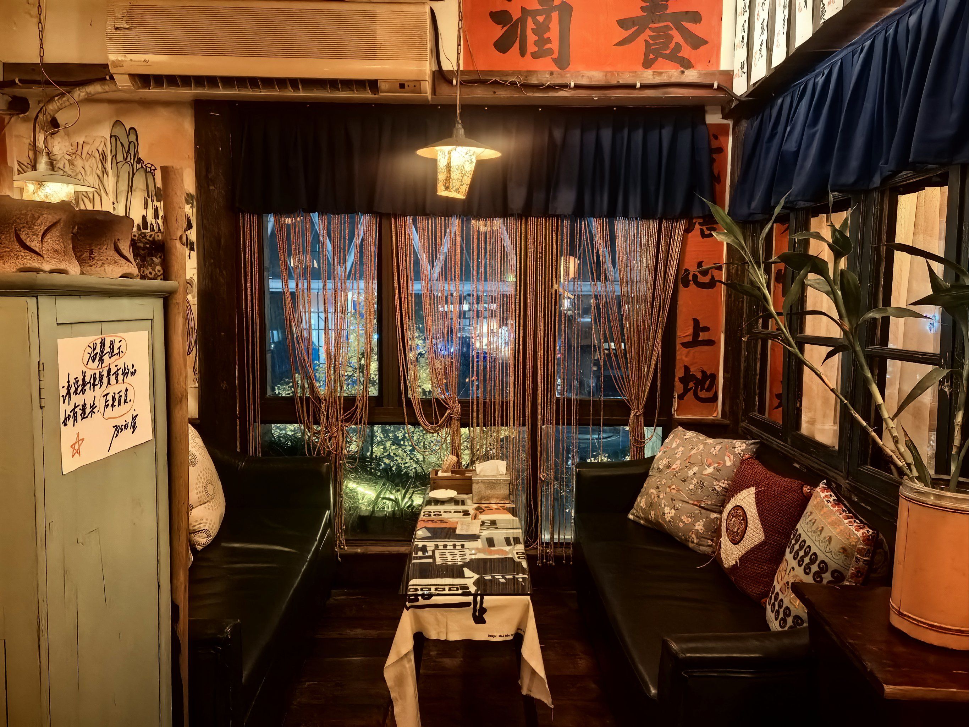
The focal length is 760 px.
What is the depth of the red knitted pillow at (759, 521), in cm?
264.5
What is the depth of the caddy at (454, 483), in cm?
344.7
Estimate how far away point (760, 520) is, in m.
2.575
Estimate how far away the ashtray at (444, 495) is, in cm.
328.9
